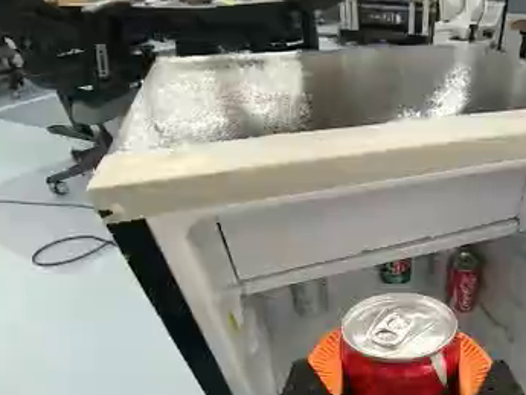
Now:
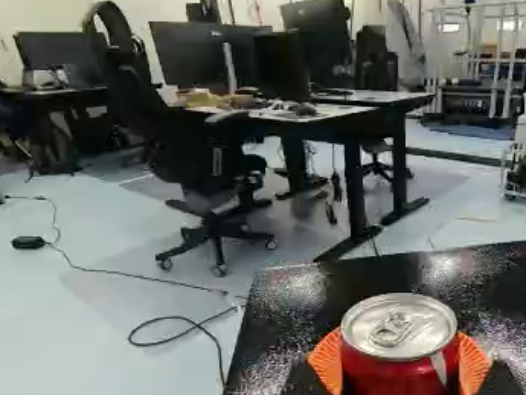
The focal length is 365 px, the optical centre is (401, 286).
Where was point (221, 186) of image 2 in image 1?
[111, 96]
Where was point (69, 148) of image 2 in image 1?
out of view
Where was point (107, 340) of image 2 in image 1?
[7, 265]
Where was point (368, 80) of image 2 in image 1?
out of view
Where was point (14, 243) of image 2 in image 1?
out of view
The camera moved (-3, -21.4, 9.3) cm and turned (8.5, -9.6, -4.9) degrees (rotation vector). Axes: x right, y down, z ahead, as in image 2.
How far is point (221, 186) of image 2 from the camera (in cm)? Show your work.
Match in image 1: (111, 96)
Lens distortion: too large to triangulate
Depth by eye ≈ 180.3 cm
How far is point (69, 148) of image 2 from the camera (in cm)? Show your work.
Match in image 1: out of view, so can't triangulate
Depth by eye ≈ 385.2 cm
